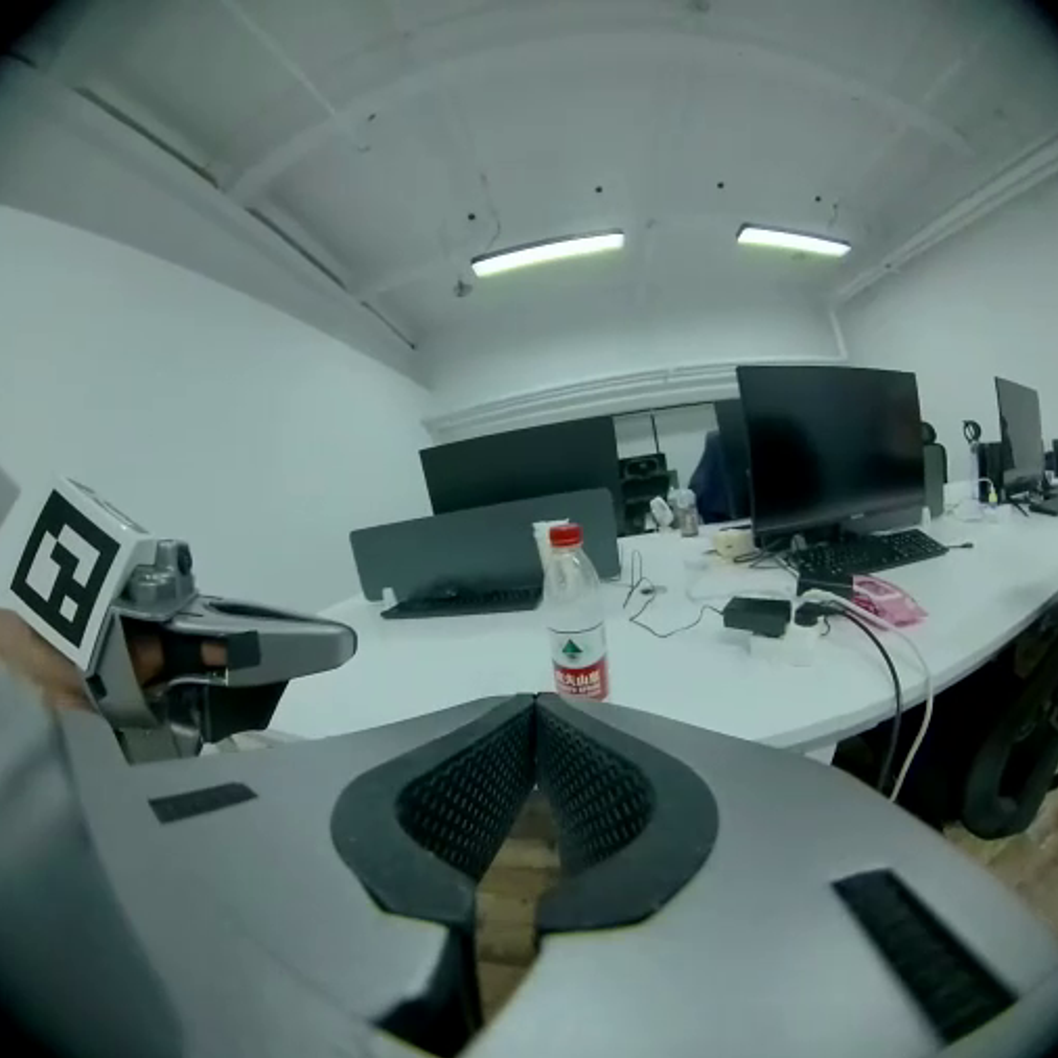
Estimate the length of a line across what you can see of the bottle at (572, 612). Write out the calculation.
Real size ≈ 5.7 cm
Opposite edges: (545, 615), (601, 610)
Size in the image = √((601 − 545)² + (615 − 610)²) = 56 px
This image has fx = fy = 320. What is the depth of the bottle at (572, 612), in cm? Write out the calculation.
Depth = focal length × real size ÷ size in the image = 320 × 5.7 ÷ 56 = 32.6 cm
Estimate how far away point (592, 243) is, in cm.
187.6
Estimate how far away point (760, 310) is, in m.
2.689
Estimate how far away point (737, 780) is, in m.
0.051
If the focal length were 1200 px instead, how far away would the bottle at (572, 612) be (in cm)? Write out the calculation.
Depth = focal length × real size ÷ size in the image = 1200 × 5.7 ÷ 56 = 122.1 cm
